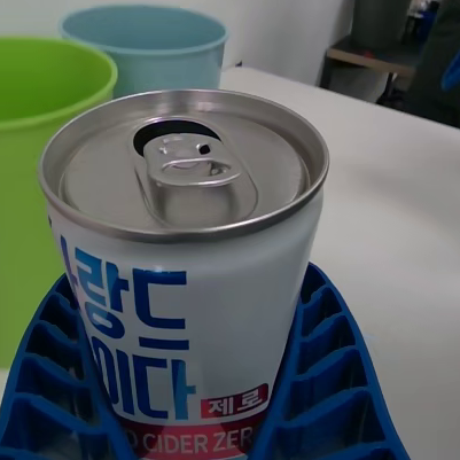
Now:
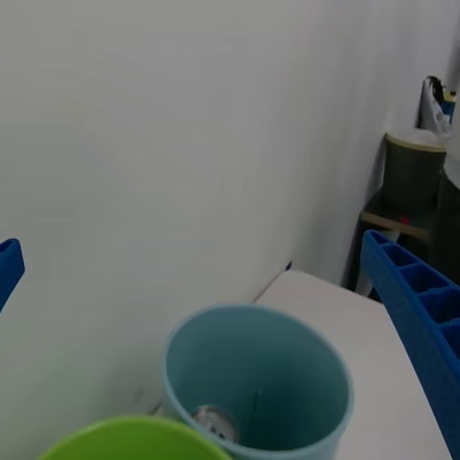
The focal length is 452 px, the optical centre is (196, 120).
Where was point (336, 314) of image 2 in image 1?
[277, 95]
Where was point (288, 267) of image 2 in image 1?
[238, 65]
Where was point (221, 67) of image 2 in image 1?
out of view
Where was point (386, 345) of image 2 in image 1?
[317, 112]
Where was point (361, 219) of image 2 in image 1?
[328, 56]
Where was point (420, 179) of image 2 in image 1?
[388, 16]
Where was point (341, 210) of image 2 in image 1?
[301, 32]
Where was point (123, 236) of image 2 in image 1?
out of view
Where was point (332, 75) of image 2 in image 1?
out of view
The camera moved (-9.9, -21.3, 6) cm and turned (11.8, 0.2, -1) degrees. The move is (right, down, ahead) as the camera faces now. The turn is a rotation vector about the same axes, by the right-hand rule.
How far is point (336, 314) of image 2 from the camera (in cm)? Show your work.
Match in image 1: (277, 95)
Lens distortion: small
Without the rotation = (277, 95) rotated by (-11.8, -0.2, 1) degrees = (276, 190)
Disparity in y = 190 - 314 = -124 px
Pixels from centre = 190 - 120 = 70 px
Depth = (focal length · move down - pixels from centre · move ahead) / disparity = (452 · (-21.3) - 70 · 6) / (-124) = (-9627.6 - 420) / (-124) = -10047.6 / (-124) = 81.0 cm
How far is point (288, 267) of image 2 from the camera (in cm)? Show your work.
Match in image 1: (238, 65)
Lens distortion: small
Without the rotation = (238, 65) rotated by (-11.8, -0.2, 1) degrees = (236, 159)
Disparity in y = 159 - 267 = -108 px
Pixels from centre = 159 - 120 = 39 px
Depth = (focal length · move down - pixels from centre · move ahead) / disparity = (452 · (-21.3) - 39 · 6) / (-108) = (-9627.6 - 234) / (-108) = -9861.6 / (-108) = 91.3 cm
